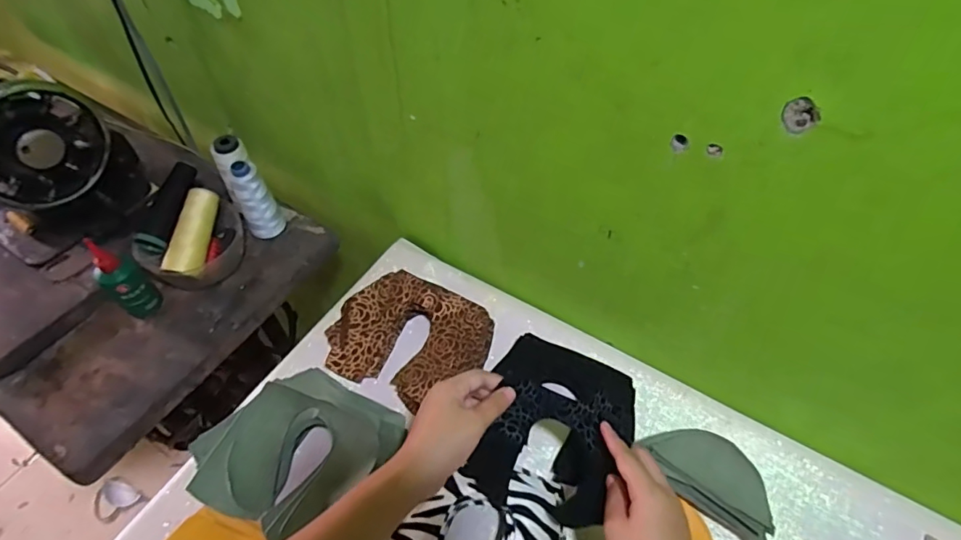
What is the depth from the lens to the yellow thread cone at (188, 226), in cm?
63.8
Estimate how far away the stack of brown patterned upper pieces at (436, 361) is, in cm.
58.5
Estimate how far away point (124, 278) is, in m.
0.584
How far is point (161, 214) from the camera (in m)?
0.614
